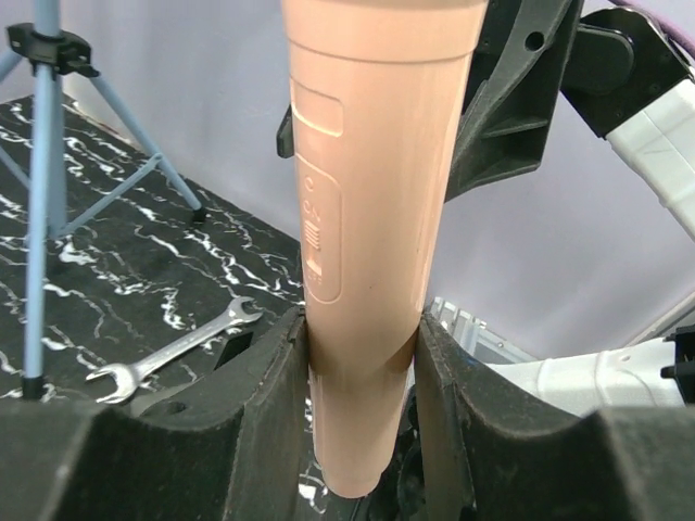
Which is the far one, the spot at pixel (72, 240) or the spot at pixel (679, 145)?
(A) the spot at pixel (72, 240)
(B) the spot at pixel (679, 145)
(A) the spot at pixel (72, 240)

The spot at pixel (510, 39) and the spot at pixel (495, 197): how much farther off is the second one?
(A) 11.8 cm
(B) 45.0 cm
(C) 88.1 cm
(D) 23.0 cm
(B) 45.0 cm

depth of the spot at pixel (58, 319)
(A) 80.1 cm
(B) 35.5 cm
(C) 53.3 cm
(C) 53.3 cm

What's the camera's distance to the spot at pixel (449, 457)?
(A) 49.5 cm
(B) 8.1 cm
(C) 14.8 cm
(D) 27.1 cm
(B) 8.1 cm

